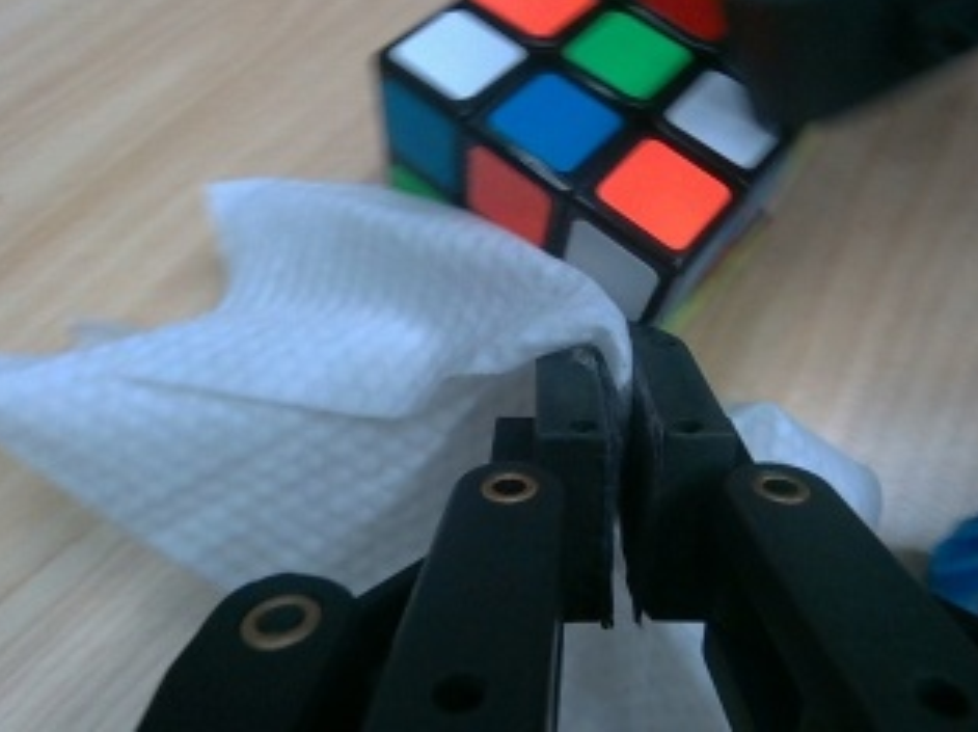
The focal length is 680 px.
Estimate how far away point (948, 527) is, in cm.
13.4
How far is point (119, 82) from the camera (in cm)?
16.1
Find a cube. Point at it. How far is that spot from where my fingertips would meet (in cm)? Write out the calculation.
Where the fingertips would meet: pixel (603, 397), depth ~ 11.2 cm
Cube: pixel (583, 126), depth ~ 9.7 cm
Forward = object depth - fingertip depth = 9.7 - 11.2 = -1.5 cm
Right of the fingertips ~ -0.4 cm
Down from the fingertips ~ -4.0 cm
Straight-line distance = sqrt(forward**2 + right**2 + down**2) = sqrt((-1.5)**2 + (-0.4)**2 + (-4.0)**2) = 4.3 cm
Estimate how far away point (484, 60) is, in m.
0.099
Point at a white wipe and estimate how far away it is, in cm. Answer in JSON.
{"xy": [303, 372], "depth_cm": 12.4}
